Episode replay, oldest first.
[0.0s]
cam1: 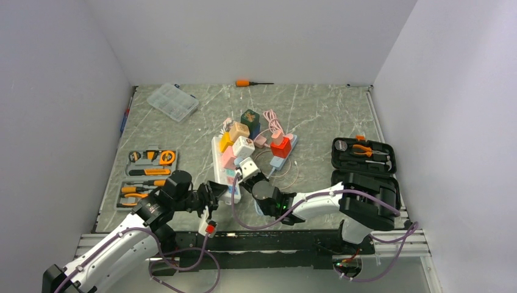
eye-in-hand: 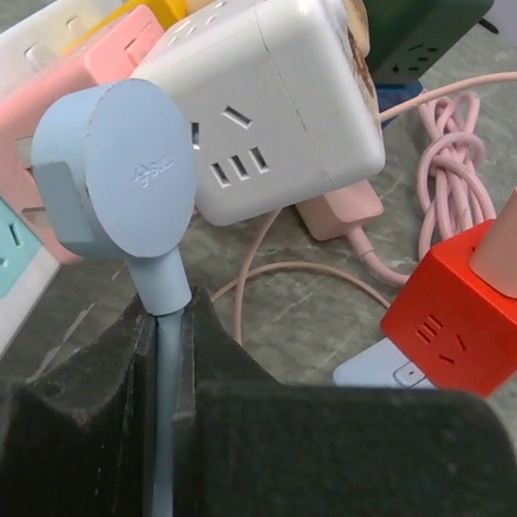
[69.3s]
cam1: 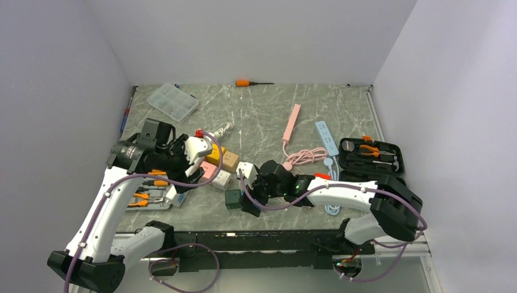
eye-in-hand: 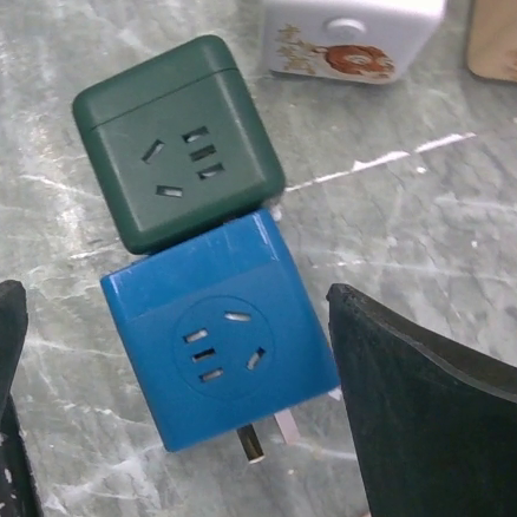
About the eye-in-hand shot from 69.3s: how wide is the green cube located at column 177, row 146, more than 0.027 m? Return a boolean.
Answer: True
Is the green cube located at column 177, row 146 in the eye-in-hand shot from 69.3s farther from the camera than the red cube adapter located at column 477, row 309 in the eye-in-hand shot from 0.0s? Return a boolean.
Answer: False
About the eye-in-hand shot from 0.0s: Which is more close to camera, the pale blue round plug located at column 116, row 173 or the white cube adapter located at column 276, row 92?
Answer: The pale blue round plug.
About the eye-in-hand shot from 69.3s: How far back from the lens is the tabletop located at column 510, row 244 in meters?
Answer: 0.205 m.
